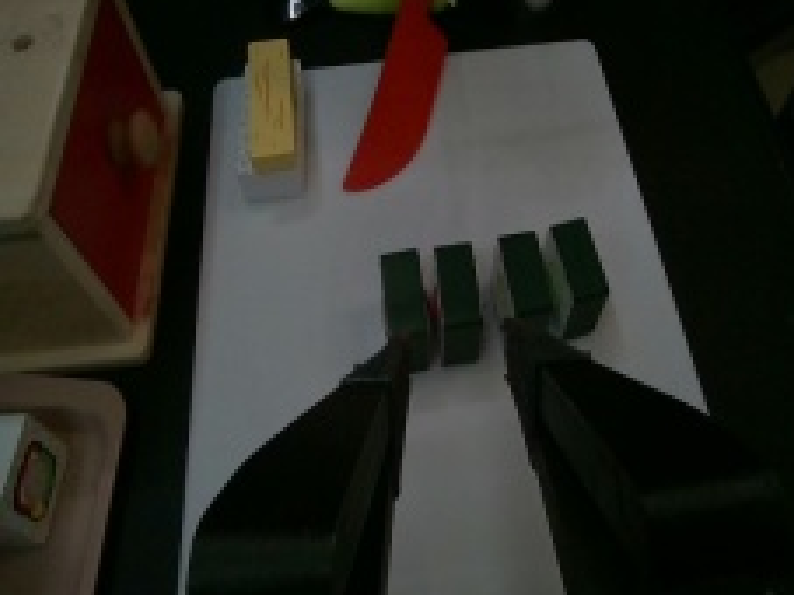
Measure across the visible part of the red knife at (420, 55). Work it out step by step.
Actual size ≈ 3.8 cm
Edges: (390, 46), (443, 62)
Size in the image = √((443 - 390)² + (62 - 46)²) = 55 px
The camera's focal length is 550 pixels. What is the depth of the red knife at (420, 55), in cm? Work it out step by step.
Distance from the camera = focal length × actual size / size in the image = 550 × 3.8 / 55 = 38.0 cm
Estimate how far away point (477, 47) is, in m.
0.386
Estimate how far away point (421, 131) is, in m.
0.354
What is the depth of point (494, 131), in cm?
35.6
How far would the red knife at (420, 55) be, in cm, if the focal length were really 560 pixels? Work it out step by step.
Distance from the camera = focal length × actual size / size in the image = 560 × 3.8 / 55 = 38.7 cm
